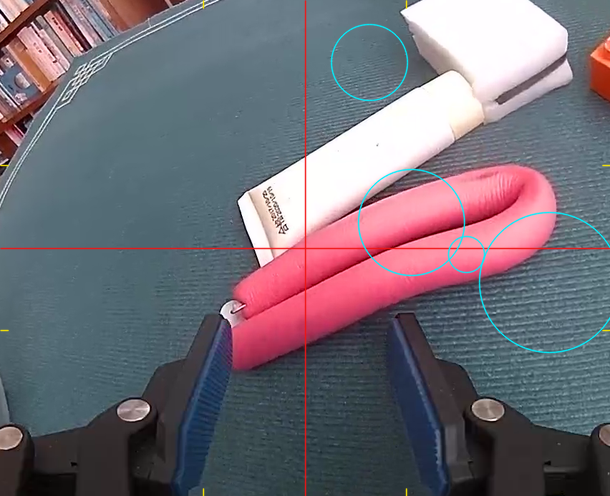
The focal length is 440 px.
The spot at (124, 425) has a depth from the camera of 0.075 meters.
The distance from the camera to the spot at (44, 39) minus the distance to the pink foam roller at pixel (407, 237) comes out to 0.932 meters.
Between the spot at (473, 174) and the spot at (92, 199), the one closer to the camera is the spot at (473, 174).
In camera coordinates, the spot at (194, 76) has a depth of 0.293 meters.
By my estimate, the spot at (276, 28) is 0.279 meters from the camera.
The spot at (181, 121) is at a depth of 0.264 meters.
